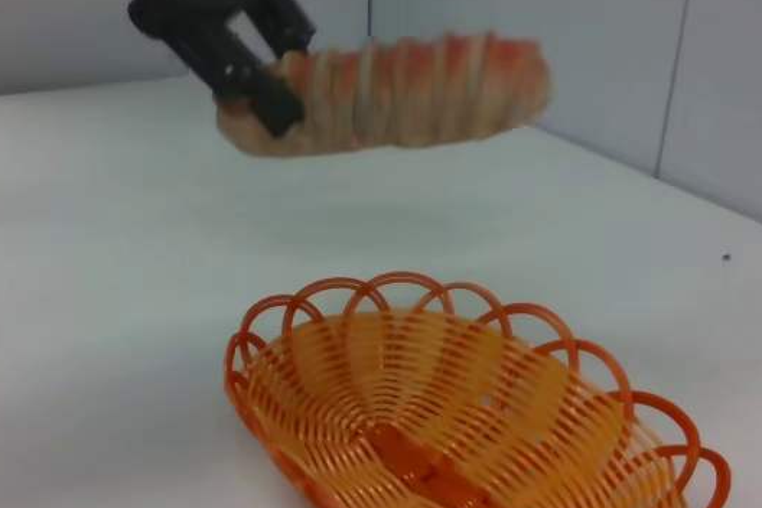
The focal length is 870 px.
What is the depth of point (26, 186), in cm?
59.5
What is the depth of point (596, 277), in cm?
46.6
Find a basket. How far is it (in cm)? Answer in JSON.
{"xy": [458, 452], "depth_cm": 31.9}
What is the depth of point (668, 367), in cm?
38.7
